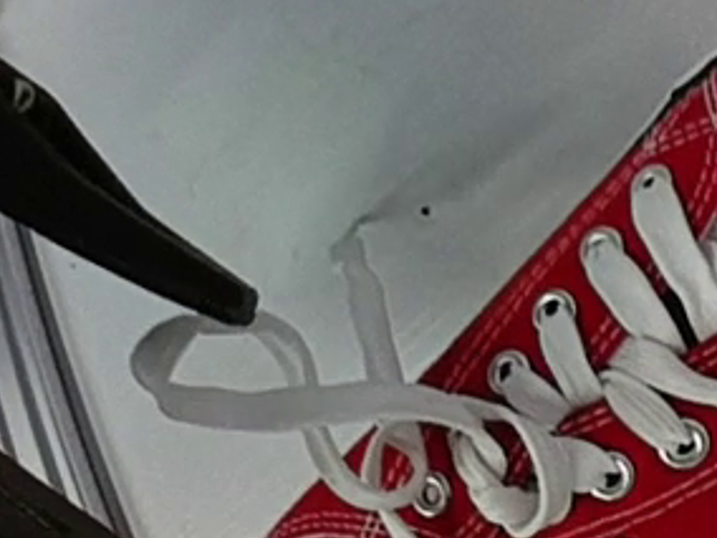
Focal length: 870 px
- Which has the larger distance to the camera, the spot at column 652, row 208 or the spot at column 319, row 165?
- the spot at column 319, row 165
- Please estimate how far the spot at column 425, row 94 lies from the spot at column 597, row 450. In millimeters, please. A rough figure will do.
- 134 mm
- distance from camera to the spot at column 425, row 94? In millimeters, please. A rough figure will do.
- 261 mm
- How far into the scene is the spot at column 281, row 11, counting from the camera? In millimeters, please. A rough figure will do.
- 305 mm
